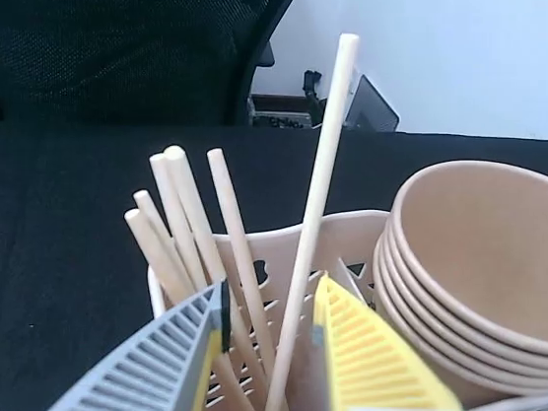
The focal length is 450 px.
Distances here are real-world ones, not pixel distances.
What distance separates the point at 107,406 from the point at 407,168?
1.291ft

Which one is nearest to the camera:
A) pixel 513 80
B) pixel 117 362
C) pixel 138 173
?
pixel 117 362

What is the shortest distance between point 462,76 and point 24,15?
0.921 metres

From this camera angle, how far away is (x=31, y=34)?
42.6 cm

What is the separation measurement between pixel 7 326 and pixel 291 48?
1.624 meters

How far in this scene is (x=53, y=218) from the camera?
32.2 cm

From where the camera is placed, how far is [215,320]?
115 mm

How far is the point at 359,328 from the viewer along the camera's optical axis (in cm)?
10.7

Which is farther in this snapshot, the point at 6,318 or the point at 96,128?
the point at 96,128

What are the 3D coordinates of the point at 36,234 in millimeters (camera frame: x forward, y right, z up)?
(310, -168, -20)

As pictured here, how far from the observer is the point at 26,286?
281 millimetres

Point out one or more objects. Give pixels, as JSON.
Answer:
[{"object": "tall chopstick", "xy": [319, 197]}]

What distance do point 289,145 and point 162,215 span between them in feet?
0.483

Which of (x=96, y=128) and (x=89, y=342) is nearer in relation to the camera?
(x=89, y=342)

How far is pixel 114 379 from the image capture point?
86 mm

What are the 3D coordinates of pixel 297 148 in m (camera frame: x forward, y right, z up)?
(0.427, 0.022, 0.054)

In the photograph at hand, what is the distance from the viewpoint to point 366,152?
43.9 centimetres

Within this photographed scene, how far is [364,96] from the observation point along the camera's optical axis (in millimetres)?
1427
